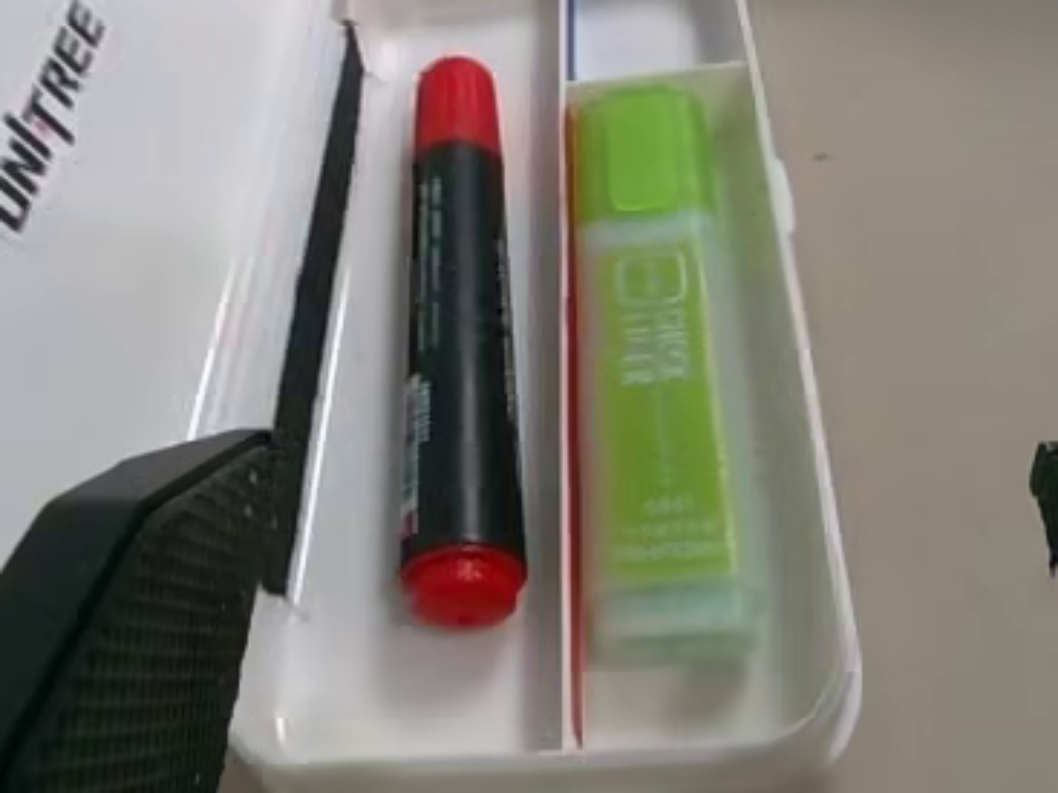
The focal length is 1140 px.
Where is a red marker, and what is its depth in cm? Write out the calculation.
Pixel: (462, 367)
Edges: (407, 343), (511, 343)
Span in pixels = 511 - 407 = 104 px
Physical span ≈ 1.7 cm
Distance = focal length * physical span / span in pixels = 1140 * 1.7 / 104 = 18.6 cm
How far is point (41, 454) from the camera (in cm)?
14.9
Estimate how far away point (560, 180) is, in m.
0.21
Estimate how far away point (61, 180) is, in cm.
16.9
